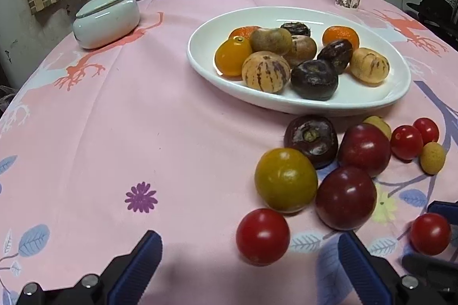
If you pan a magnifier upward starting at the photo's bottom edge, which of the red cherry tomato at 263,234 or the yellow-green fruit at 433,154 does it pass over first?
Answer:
The red cherry tomato.
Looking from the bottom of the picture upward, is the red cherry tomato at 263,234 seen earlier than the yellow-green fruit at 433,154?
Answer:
Yes.
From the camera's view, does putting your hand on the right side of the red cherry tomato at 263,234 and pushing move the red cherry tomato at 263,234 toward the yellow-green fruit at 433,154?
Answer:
No.
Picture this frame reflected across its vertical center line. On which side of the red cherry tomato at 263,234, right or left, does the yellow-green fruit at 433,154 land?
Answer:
Left.
